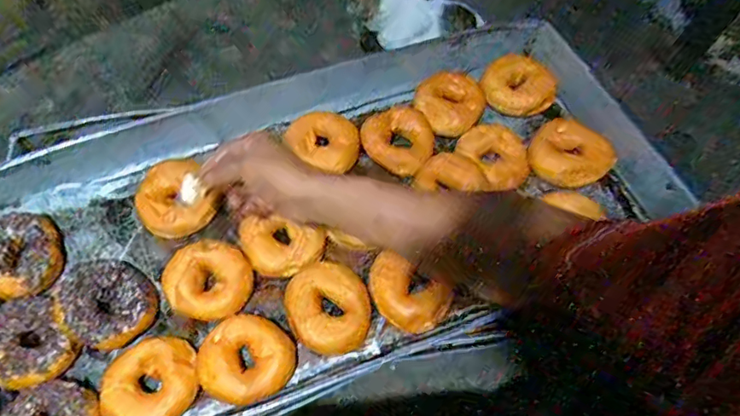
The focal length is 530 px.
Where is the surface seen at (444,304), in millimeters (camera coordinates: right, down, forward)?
(84, 110, 587)

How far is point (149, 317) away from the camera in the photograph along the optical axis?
0.568 m

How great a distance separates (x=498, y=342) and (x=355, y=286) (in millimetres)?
169

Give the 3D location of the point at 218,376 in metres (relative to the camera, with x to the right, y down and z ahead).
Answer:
(-0.159, 0.177, 0.534)

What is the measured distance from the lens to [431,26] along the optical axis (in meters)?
0.720

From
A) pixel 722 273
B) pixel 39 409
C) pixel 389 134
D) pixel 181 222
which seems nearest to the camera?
pixel 722 273

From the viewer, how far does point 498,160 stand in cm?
69.1

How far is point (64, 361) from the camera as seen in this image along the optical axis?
54.7cm

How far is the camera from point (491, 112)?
2.497ft

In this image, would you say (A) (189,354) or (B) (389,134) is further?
(B) (389,134)

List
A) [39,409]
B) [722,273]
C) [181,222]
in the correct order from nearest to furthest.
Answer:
[722,273] → [39,409] → [181,222]

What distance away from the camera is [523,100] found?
74.1 cm

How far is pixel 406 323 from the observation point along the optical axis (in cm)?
58.0

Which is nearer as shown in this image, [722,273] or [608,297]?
[722,273]

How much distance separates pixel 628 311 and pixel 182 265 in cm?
47.5

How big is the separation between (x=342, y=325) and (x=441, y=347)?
114mm

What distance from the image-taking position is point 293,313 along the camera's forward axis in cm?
56.1

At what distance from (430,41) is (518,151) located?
19.2cm

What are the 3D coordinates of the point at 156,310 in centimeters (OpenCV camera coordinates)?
(-23.9, 11.6, 57.7)

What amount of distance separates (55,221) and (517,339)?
57.0cm

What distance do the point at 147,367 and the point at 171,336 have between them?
0.042m

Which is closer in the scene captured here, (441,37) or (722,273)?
(722,273)

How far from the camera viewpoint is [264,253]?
60.2 cm
